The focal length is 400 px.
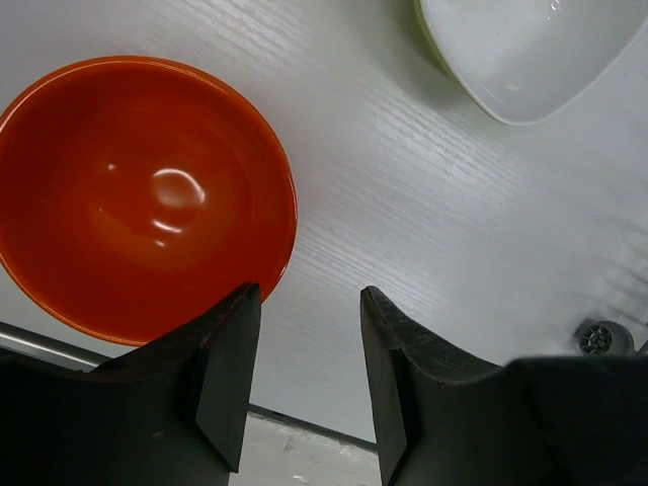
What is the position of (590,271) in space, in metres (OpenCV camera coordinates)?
(0.192, 0.017, 0.285)

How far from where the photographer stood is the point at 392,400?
0.281ft

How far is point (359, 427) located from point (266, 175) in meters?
0.218

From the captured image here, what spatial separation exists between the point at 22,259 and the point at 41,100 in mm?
60

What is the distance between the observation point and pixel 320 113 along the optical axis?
0.211 metres

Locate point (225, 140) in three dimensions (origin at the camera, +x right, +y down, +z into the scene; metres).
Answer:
(-0.044, -0.047, 0.172)

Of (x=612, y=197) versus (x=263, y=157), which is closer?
(x=263, y=157)

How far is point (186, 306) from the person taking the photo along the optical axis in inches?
7.27

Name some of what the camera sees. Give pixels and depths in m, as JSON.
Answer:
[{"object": "squarish white bowl", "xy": [525, 52], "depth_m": 0.207}, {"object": "orange-red bowl", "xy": [142, 192], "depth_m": 0.187}]

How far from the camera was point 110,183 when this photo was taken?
179mm

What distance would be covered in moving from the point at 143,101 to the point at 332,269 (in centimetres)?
13.8

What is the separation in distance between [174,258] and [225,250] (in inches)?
1.04

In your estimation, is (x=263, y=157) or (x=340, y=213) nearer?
(x=263, y=157)

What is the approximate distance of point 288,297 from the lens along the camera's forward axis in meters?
0.248

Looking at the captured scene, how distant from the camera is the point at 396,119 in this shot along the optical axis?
8.65 inches

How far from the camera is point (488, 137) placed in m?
0.233

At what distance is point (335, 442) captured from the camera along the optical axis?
11.84 inches

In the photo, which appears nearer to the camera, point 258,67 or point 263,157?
point 263,157
